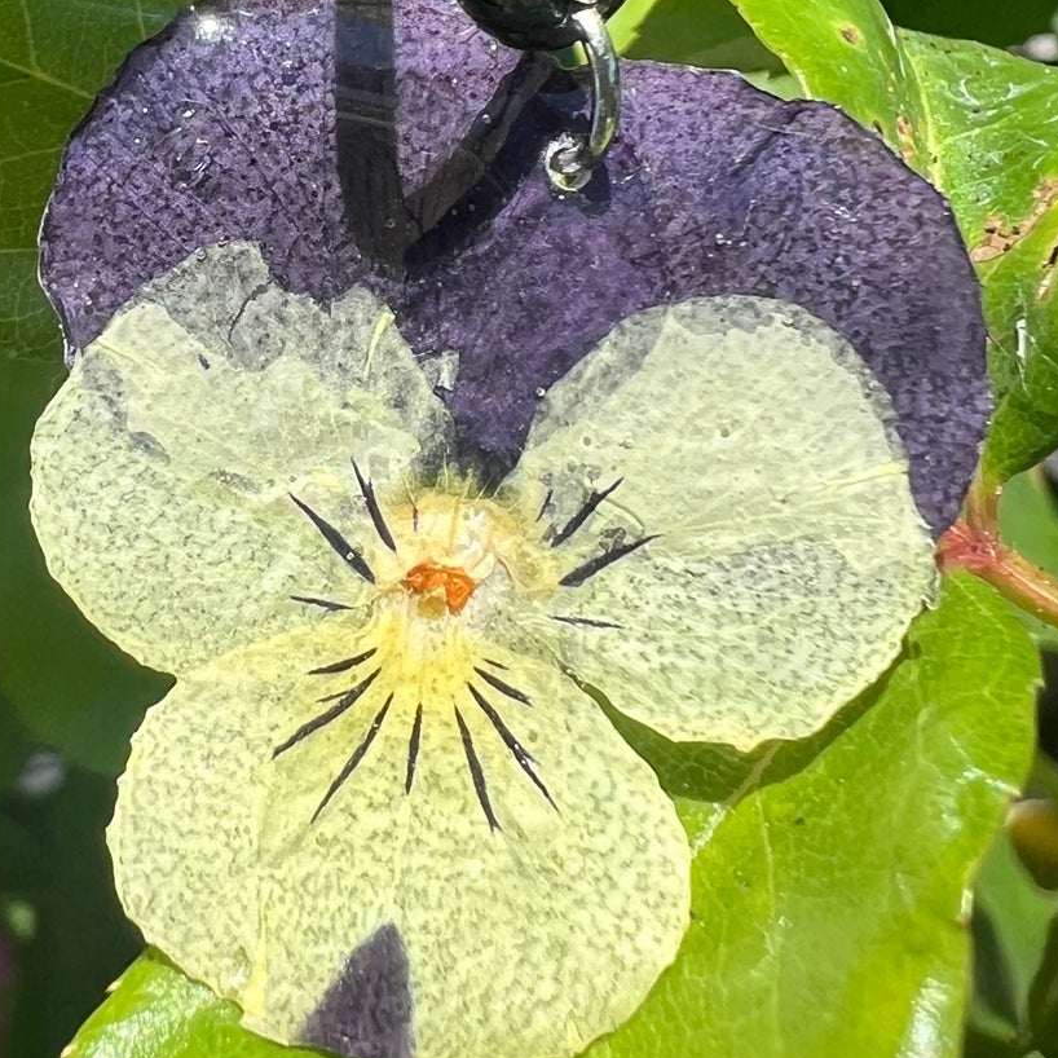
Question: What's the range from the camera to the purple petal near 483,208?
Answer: Around 6.4cm

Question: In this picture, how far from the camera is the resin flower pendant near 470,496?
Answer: Around 6.6cm

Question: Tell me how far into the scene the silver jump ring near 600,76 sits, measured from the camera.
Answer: Around 6.2cm

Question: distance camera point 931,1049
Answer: Around 6.4cm

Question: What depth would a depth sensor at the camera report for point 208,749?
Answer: Around 6.7cm

